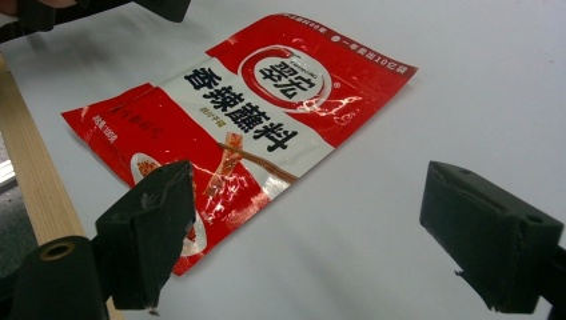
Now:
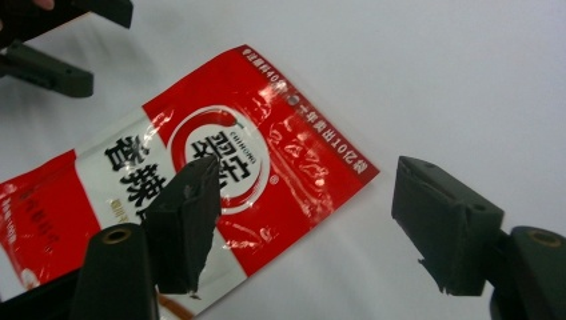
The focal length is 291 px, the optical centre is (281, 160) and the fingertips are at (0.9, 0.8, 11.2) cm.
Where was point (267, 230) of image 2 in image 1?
[341, 117]
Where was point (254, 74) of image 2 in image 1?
[298, 25]
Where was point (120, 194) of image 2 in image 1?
[206, 104]
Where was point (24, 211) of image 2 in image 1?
[120, 118]
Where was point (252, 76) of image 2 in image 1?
[298, 27]
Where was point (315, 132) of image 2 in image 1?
[359, 55]
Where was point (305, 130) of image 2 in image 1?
[350, 55]
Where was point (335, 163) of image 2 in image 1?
[381, 70]
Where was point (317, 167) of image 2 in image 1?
[367, 75]
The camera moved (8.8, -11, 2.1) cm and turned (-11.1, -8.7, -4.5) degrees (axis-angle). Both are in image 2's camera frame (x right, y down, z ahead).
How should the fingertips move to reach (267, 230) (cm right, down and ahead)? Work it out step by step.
Same point in image 1: (341, 117)
Lens distortion: small
With the camera's turn undone = (341, 117) rotated by (11.1, 8.7, 4.5) degrees = (399, 61)
Shift in y = 61 - 230 = -169 px
Pixels from centre = 61 - 160 = -99 px
Depth = (focal length * move down - pixels from centre * move ahead) / shift = (291 * (-11) - (-99) * 2.1) / (-169) = (-3201 - (-207.9)) / (-169) = -2993.1 / (-169) = 17.7 cm
Right of the camera = (x - centre x) * depth / focal length = (267 - 281) * 17.7 / 291 = -0.9 cm
Down from the camera = (y - centre y) * depth / focal length = (230 - 160) * 17.7 / 291 = 4.3 cm
From the fingertips = (right, down, depth) - fingertips = (-0.9, 4.3, 17.7) - (0.9, 0.8, 11.2) = (-1.8, 3.5, 6.5) cm
Would closing now pinch that exact spot? no
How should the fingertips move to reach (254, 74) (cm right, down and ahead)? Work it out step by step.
Same point in image 1: (298, 25)
Lens distortion: small
With the camera's turn undone = (298, 25) rotated by (11.1, 8.7, 4.5) degrees = (363, -52)
Shift in y = -52 - 74 = -126 px
Pixels from centre = -52 - 160 = -212 px
Depth = (focal length * move down - pixels from centre * move ahead) / shift = (291 * (-11) - (-212) * 2.1) / (-126) = (-3201 - (-445.2)) / (-126) = -2755.8 / (-126) = 21.9 cm
Right of the camera = (x - centre x) * depth / focal length = (254 - 281) * 21.9 / 291 = -2.0 cm
Down from the camera = (y - centre y) * depth / focal length = (74 - 160) * 21.9 / 291 = -6.5 cm
From the fingertips = (right, down, depth) - fingertips = (-2.0, -6.5, 21.9) - (0.9, 0.8, 11.2) = (-2.9, -7.3, 10.7) cm
Would closing now pinch that exact spot? no
